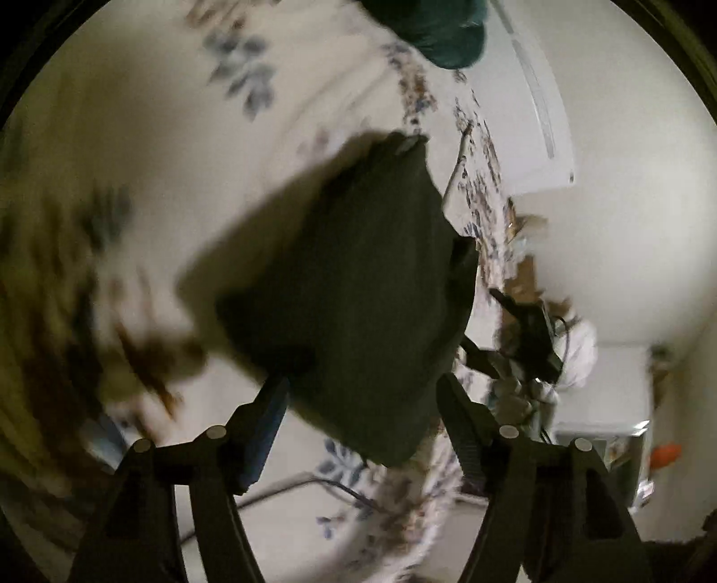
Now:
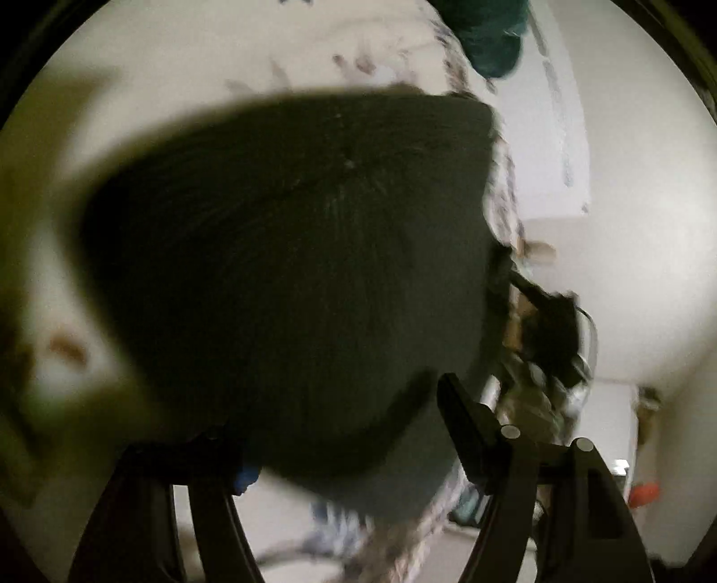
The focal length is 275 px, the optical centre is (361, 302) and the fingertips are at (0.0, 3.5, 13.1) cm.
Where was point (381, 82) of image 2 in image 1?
[334, 147]
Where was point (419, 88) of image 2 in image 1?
[371, 130]
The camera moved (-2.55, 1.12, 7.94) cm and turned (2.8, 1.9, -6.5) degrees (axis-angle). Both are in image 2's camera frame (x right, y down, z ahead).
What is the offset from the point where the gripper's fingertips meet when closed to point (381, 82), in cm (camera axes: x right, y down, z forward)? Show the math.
Same point in image 1: (334, 147)
Lens distortion: too large to triangulate
Depth by eye: about 12.2 cm
Right of the camera: about 1.2 cm
Down from the camera: about -12.8 cm
From the fingertips = (right, down, depth) - fingertips = (1.2, -12.8, 12.2) - (0.0, 3.5, 13.1) = (1.2, -16.3, -0.9) cm
Between the fingers? no
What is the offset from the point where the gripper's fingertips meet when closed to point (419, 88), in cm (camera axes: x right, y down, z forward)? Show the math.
Same point in image 1: (371, 130)
Lens distortion: too large to triangulate
Depth by eye: about 16.5 cm
Right of the camera: about 4.6 cm
Down from the camera: about -17.0 cm
From the fingertips = (right, down, depth) - fingertips = (4.6, -17.0, 16.5) - (0.0, 3.5, 13.1) = (4.6, -20.5, 3.4) cm
Between the fingers? no
